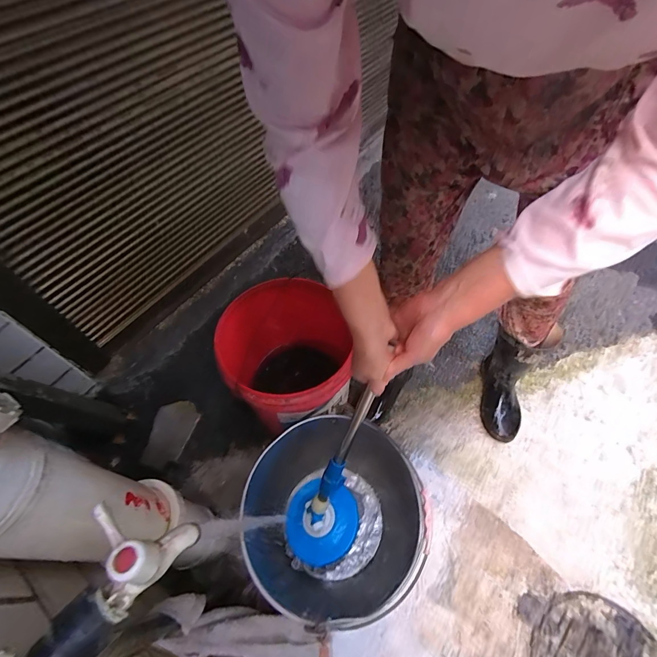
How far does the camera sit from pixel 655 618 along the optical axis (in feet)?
2.513

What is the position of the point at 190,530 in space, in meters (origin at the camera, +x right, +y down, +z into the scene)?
(-0.116, 0.170, 0.294)

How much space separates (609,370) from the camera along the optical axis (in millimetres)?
1089

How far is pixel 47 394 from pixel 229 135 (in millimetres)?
928

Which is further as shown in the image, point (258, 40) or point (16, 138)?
point (16, 138)

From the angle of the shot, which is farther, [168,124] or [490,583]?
[168,124]

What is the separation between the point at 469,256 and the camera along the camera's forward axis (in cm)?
142.2

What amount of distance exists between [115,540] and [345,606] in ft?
2.263

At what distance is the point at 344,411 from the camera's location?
727 mm

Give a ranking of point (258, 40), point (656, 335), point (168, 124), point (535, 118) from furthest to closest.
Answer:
point (656, 335)
point (168, 124)
point (535, 118)
point (258, 40)

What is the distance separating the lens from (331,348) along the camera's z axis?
3.518 ft

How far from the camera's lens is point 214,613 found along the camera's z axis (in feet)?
1.794

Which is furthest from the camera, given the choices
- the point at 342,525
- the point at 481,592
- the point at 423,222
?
the point at 481,592

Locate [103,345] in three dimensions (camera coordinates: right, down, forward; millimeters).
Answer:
(-712, 53, 1108)

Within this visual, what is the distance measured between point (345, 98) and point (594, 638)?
112.9cm

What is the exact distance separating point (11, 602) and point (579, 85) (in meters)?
0.808

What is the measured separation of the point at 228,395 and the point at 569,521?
0.957m

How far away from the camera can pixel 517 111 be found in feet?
1.342

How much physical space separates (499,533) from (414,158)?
876mm

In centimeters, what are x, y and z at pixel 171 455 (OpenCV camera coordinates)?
(-40.7, 33.0, 90.8)

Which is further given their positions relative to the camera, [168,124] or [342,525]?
[168,124]

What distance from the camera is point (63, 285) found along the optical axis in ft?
3.113

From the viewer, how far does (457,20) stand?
0.759 feet
